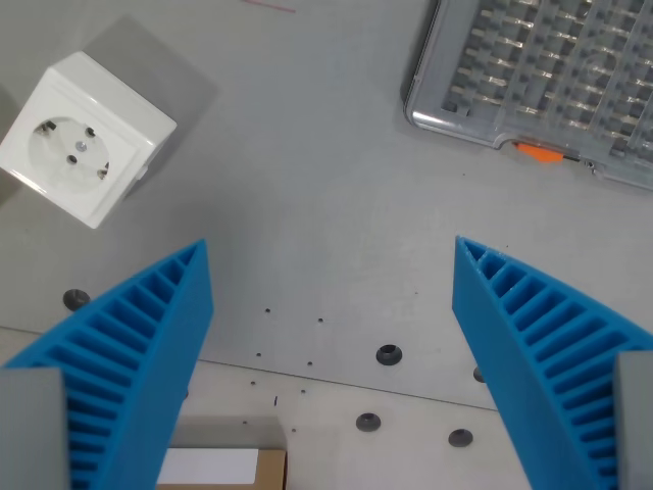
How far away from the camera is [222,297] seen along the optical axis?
15.96 inches

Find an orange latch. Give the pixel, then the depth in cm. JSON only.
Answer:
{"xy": [539, 153], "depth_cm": 34.6}

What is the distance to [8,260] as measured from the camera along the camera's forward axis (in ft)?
1.288

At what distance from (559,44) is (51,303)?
0.343m

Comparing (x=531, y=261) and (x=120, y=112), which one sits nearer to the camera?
(x=120, y=112)

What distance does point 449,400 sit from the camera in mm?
444

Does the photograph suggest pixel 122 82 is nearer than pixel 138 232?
Yes

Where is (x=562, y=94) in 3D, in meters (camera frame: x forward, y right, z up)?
(0.331, 0.124, 0.083)

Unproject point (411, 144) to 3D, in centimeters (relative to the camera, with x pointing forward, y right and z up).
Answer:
(36.1, 4.8, 6.3)

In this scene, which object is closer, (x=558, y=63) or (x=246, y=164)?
(x=558, y=63)

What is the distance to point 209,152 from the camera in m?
0.363

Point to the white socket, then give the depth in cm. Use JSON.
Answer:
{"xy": [83, 136], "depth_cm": 32.5}

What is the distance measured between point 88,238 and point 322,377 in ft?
0.594

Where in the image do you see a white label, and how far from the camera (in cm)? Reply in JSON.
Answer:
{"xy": [219, 467], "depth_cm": 44.3}

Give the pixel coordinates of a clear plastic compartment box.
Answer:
(540, 77)

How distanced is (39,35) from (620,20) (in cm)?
30.4

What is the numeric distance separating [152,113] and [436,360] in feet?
0.804

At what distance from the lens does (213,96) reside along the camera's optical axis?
348 mm

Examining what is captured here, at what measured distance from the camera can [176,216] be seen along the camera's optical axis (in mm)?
380

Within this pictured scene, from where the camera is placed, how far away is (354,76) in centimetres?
34.4

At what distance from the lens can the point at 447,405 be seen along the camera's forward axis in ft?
1.464
